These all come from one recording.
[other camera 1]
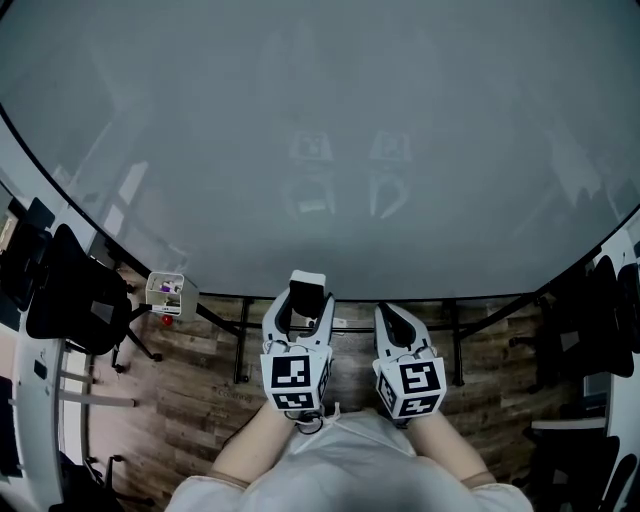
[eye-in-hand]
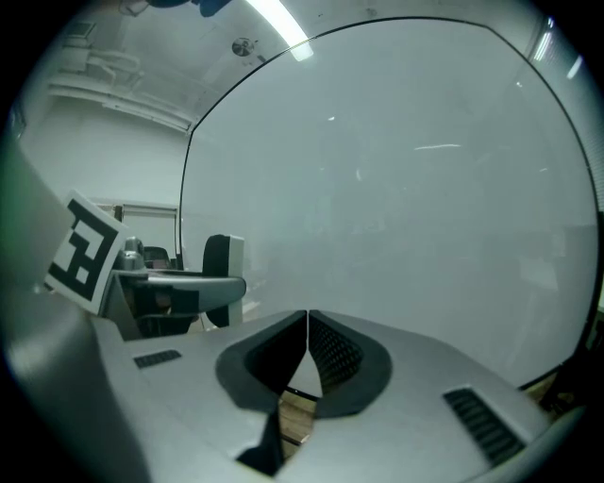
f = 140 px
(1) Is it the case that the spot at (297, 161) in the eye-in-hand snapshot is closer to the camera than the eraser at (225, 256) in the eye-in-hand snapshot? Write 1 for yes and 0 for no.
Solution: 0
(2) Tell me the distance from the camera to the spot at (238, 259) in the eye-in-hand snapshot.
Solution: About 0.153m.
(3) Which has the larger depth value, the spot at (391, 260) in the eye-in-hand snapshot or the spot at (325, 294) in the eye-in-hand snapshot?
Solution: The spot at (325, 294) in the eye-in-hand snapshot.
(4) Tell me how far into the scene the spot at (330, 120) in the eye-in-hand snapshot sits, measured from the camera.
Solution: About 0.169m.
